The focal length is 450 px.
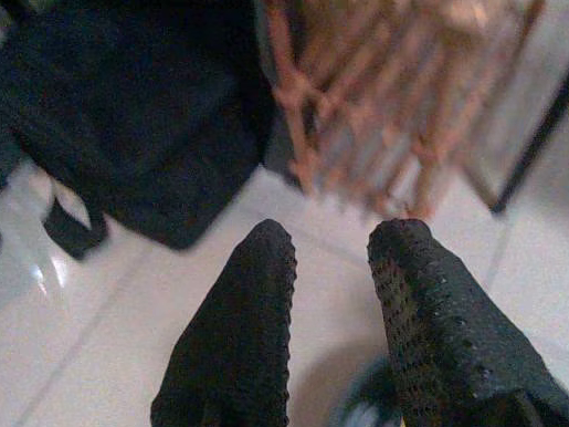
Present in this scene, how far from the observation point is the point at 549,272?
696 millimetres

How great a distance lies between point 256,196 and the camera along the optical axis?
0.813 meters

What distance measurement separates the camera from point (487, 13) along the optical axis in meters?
0.365

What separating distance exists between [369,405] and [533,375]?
0.535 meters

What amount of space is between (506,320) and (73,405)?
76.5 cm

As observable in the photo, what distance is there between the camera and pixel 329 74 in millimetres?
567

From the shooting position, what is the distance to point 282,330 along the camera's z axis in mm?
74

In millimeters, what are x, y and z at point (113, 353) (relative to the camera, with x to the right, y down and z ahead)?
(-269, 219, 718)

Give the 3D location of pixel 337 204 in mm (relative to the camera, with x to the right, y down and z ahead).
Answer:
(92, -16, 784)

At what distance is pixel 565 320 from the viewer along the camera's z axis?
0.662 m

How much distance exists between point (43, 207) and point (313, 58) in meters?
0.616

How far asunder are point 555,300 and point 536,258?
0.227 ft

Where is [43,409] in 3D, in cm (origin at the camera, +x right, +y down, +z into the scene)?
(-36.2, 29.5, 69.3)

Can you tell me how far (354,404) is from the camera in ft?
1.744

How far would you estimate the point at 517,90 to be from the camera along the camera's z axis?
2.771 ft

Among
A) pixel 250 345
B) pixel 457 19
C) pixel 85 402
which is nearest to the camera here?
pixel 250 345

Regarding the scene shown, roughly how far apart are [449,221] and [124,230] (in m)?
0.564

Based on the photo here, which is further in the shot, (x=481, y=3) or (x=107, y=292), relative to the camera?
(x=107, y=292)

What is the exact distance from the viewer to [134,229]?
0.760 m

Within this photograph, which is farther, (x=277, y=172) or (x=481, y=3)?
(x=277, y=172)

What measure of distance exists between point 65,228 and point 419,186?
59.8 cm

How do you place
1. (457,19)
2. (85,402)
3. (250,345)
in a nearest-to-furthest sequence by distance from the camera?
1. (250,345)
2. (457,19)
3. (85,402)
